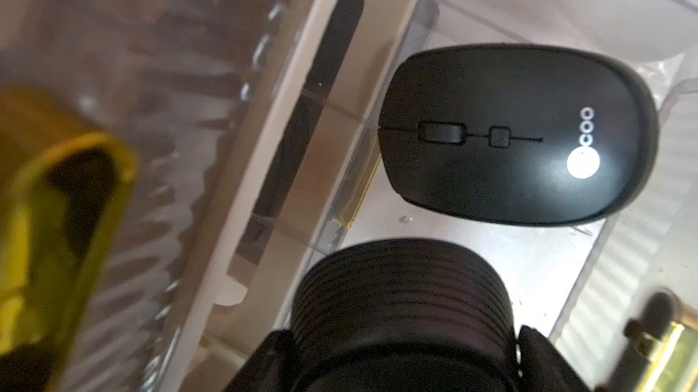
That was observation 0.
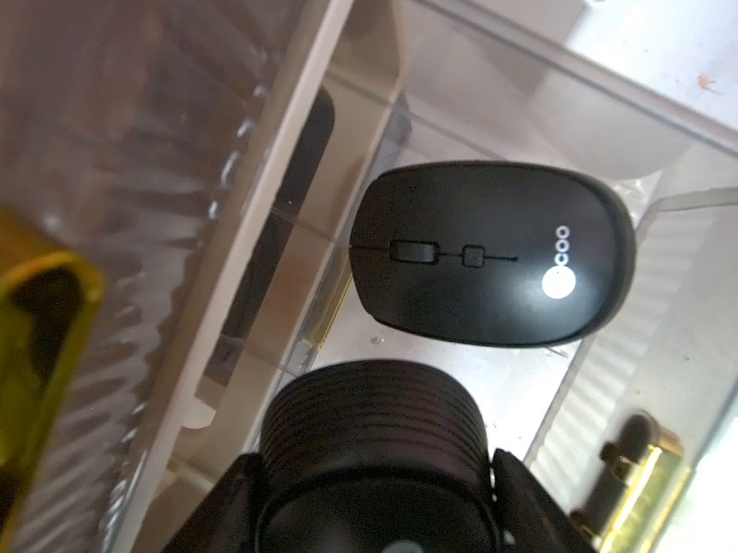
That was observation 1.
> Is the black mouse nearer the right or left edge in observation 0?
right
